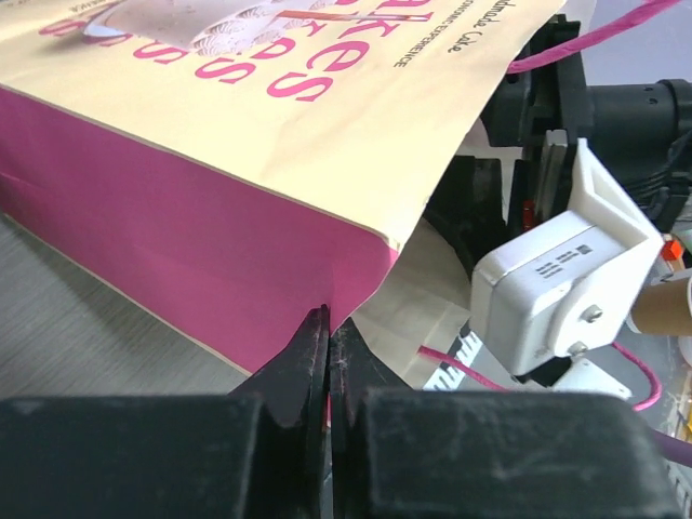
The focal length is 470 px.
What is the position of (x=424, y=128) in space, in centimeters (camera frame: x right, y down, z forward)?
(2.2, -3.7, 13.4)

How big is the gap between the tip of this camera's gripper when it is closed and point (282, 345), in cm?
2.7

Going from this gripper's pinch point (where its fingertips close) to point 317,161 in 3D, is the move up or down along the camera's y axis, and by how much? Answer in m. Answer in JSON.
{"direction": "up", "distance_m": 0.045}

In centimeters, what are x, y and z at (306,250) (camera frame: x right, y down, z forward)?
(-1.1, -0.2, 12.7)

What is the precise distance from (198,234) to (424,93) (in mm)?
86

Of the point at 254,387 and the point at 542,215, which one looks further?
the point at 542,215

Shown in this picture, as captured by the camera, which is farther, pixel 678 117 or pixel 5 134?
pixel 5 134

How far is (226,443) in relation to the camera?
3.2 centimetres

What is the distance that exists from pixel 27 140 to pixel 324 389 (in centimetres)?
18.1

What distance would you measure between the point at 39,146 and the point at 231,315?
10.9 cm

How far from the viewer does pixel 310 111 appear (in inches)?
5.61

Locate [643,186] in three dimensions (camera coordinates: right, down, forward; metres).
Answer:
(0.116, -0.028, 0.184)

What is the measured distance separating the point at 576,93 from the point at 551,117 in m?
0.012

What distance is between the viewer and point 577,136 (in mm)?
165

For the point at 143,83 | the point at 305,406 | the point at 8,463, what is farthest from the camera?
the point at 143,83

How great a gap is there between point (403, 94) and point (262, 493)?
0.430 ft

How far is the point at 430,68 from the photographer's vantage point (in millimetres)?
158

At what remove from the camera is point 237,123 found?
5.57 inches

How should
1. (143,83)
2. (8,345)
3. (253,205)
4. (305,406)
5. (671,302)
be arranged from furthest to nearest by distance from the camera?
(671,302) > (8,345) > (143,83) > (253,205) > (305,406)

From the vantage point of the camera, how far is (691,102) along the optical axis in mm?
176

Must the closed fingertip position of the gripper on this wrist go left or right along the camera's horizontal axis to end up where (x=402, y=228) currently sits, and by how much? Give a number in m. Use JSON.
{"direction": "right", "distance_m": 0.019}

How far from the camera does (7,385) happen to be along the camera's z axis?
278 mm

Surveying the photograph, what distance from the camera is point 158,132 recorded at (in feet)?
0.466

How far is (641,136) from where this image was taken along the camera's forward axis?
0.584 feet

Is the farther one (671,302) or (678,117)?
(671,302)

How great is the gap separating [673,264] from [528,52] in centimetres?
76.1

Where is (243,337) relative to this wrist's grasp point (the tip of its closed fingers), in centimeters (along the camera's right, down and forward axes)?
(-3.4, 1.2, 3.3)
